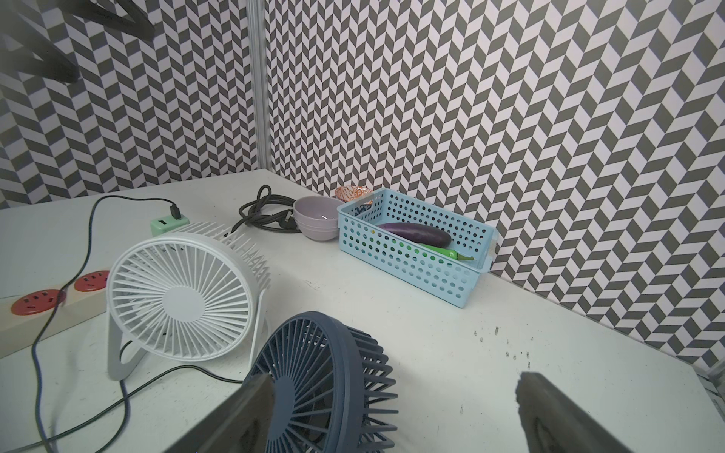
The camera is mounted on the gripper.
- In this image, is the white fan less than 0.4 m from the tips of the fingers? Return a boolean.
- true
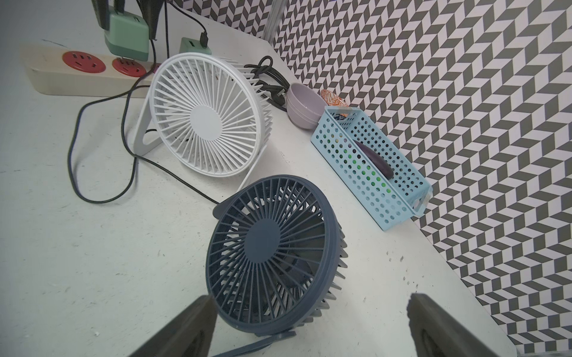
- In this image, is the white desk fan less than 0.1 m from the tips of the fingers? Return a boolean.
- false
